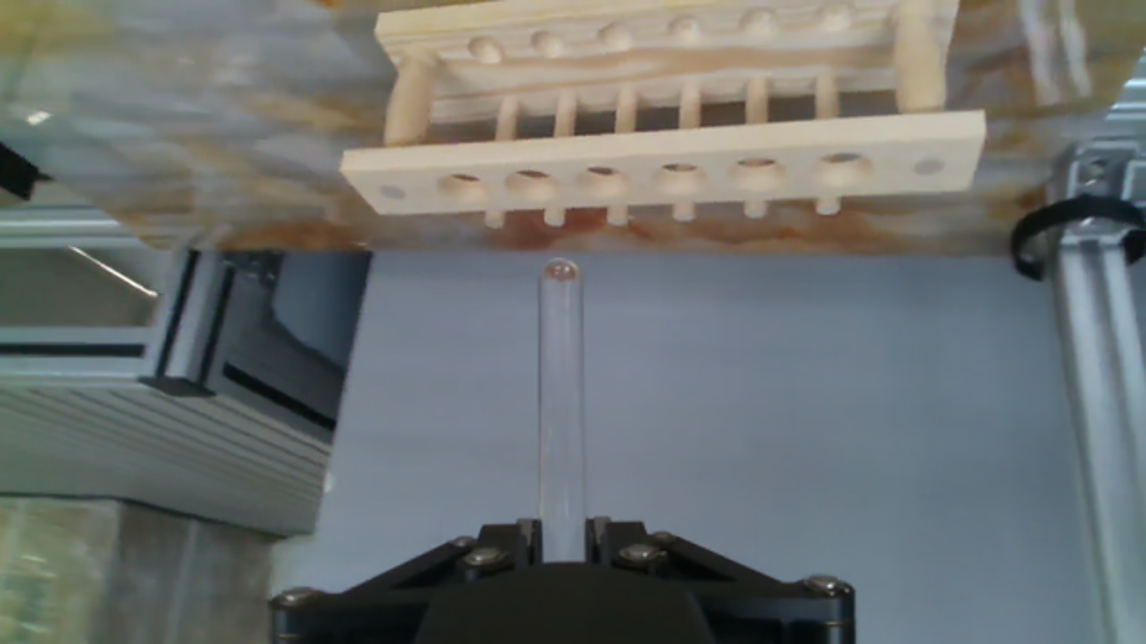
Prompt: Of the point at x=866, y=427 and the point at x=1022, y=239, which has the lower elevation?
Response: the point at x=1022, y=239

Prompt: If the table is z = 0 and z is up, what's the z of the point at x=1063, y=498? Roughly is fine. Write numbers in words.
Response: twelve centimetres

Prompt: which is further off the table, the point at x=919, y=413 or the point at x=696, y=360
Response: the point at x=919, y=413

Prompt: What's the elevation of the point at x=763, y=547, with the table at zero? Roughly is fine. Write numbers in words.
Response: seventeen centimetres

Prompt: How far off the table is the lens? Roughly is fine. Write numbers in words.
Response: twenty-five centimetres

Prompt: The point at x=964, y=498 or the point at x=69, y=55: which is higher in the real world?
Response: the point at x=964, y=498

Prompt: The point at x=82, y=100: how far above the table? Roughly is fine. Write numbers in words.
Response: zero centimetres

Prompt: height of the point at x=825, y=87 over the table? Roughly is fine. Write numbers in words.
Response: two centimetres

